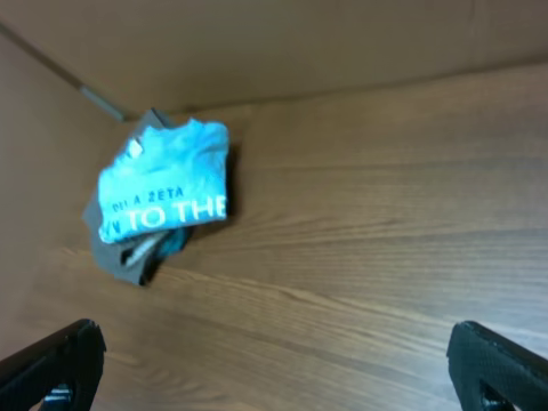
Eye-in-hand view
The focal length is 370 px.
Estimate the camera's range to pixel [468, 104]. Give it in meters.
0.539 meters

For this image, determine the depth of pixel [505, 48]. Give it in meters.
0.513 meters

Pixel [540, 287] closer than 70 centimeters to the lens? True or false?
True

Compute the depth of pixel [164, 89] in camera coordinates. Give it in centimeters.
83.6 centimeters

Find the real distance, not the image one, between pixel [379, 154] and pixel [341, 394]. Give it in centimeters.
34.4 centimeters

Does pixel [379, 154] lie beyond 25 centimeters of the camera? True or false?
True

